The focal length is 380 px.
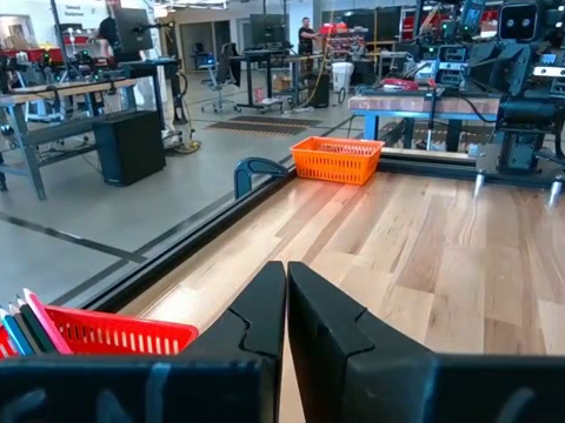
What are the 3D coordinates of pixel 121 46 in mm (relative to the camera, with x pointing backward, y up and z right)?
(-3526, 1577, -1532)

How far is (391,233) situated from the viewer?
1.697ft

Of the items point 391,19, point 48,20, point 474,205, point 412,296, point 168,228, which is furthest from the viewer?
point 391,19

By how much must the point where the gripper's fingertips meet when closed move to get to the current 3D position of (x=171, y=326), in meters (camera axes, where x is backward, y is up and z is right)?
(-0.163, -0.064, -0.084)

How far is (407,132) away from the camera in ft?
7.655

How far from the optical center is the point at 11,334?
271 millimetres

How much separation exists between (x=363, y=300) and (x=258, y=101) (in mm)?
5646

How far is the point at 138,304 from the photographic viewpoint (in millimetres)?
379

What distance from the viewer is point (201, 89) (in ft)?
18.604

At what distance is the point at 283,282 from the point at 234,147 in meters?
4.317

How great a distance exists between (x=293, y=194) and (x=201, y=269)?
0.261 meters

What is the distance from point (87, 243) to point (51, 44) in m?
2.830

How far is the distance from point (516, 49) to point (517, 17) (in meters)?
0.047

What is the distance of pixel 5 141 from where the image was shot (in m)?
3.495

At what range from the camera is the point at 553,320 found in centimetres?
35.4

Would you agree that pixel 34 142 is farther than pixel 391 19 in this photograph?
No

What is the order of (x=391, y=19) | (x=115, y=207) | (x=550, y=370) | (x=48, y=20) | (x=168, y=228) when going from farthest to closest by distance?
(x=391, y=19) → (x=48, y=20) → (x=115, y=207) → (x=168, y=228) → (x=550, y=370)

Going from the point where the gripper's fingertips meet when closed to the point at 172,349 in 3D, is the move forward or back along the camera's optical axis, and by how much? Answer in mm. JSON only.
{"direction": "forward", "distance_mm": 158}

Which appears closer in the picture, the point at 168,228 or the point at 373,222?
the point at 373,222

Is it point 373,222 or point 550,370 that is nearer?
point 550,370

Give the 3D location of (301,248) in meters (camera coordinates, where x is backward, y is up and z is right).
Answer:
(-0.484, -0.047, 0.024)

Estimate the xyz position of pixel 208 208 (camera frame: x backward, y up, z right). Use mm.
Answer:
(-2734, 21, -535)

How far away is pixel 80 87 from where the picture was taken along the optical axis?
3.160 m

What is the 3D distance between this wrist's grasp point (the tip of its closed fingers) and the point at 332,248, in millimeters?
379

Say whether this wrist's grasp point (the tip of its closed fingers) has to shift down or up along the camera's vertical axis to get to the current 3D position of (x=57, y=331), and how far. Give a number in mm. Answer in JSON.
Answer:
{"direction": "down", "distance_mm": 70}

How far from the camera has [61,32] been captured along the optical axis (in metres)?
3.662

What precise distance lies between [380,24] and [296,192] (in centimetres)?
444.1
